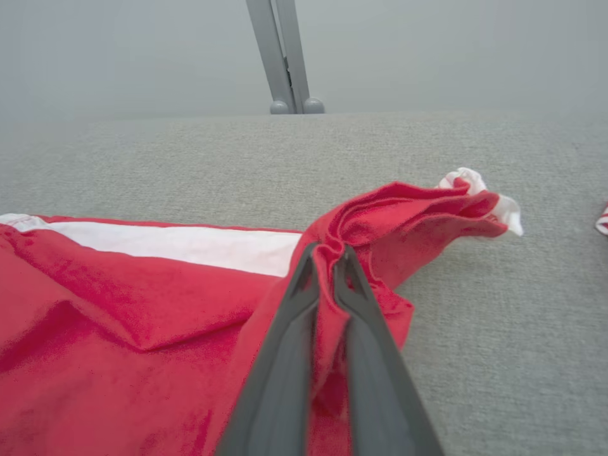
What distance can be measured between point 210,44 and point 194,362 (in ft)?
1.92

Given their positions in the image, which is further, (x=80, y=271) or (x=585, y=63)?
(x=585, y=63)

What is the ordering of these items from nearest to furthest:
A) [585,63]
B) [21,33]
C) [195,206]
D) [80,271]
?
[80,271], [195,206], [585,63], [21,33]

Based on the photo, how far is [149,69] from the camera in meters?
0.63

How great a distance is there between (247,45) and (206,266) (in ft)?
1.69

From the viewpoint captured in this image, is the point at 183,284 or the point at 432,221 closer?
the point at 432,221

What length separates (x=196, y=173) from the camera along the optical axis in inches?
10.66

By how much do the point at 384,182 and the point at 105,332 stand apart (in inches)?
7.49

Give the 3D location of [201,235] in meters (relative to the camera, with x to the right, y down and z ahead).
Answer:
(-0.064, 0.005, 0.199)

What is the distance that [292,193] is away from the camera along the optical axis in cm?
23.3

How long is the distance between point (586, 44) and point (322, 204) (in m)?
0.55

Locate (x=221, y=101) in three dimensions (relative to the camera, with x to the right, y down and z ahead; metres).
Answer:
(-0.167, -0.261, 0.652)

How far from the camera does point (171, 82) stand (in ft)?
2.09

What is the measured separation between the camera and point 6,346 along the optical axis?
0.14m

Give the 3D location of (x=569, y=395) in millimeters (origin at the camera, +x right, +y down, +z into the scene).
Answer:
(114, 72, 127)

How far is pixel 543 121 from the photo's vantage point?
0.26m

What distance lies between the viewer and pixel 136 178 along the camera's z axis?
11.08 inches

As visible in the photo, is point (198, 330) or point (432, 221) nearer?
point (432, 221)

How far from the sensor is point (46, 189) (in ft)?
0.97

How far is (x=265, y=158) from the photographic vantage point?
27.3cm

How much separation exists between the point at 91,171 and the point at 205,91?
403 millimetres

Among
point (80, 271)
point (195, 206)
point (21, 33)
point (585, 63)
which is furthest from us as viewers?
point (21, 33)

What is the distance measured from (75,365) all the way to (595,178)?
0.33 m
